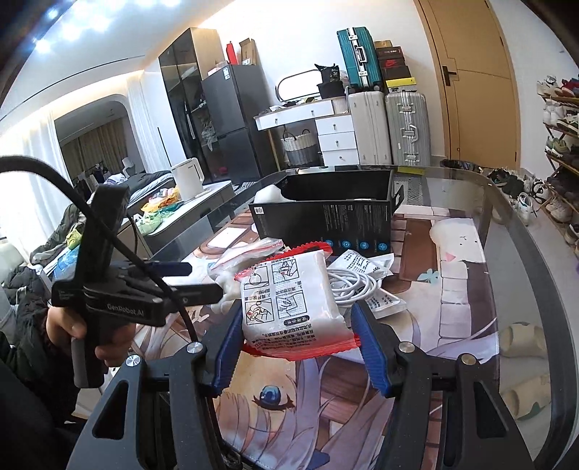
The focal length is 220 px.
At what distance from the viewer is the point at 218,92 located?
190.3 centimetres

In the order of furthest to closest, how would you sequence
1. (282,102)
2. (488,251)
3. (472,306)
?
(282,102) → (488,251) → (472,306)

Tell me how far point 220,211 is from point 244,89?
2.178 m

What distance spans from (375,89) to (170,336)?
80.93 inches

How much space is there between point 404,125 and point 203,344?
1.951 meters

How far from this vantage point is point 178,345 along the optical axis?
0.199 meters

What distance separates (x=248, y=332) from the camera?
10.3 centimetres

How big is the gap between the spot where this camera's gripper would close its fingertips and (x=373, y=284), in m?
0.075

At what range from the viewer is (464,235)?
9.70 inches

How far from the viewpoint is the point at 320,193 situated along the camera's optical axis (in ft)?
1.173

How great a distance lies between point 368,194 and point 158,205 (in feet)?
4.370

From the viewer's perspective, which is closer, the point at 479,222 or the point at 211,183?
the point at 479,222

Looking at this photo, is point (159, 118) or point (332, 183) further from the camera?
point (159, 118)

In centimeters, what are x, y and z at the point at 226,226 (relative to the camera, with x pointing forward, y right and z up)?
(43.0, -15.0, 4.8)

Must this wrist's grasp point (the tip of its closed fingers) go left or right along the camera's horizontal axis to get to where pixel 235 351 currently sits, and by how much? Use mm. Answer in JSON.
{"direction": "left", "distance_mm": 30}

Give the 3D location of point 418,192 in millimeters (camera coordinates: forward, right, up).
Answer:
(399, 242, 119)

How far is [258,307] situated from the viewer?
109 millimetres

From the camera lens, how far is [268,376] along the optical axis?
0.523 feet

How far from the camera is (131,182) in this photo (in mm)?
1727

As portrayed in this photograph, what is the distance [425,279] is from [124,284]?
0.937ft

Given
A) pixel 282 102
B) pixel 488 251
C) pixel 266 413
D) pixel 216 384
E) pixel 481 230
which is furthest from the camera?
pixel 282 102

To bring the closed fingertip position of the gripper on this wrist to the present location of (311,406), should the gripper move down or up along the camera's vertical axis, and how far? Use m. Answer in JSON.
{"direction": "down", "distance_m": 0.077}

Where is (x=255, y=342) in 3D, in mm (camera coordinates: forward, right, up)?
(103, -23, -46)

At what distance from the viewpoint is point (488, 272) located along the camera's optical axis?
0.185 metres

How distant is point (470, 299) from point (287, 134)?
2.630 m

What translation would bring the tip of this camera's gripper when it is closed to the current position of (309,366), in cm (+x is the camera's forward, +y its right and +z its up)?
(3.3, 0.6, -5.7)

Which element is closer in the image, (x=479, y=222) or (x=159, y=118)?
(x=479, y=222)
